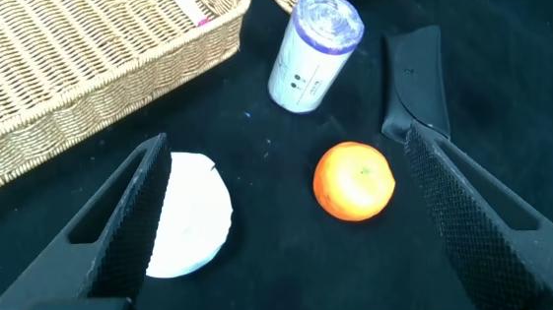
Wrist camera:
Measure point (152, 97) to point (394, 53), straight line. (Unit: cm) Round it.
30 cm
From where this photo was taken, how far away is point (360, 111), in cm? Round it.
38 cm
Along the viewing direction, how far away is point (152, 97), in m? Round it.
0.32 m
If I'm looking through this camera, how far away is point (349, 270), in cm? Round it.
30 cm
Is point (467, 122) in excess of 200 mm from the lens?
Yes
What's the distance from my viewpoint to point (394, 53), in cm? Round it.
40 cm
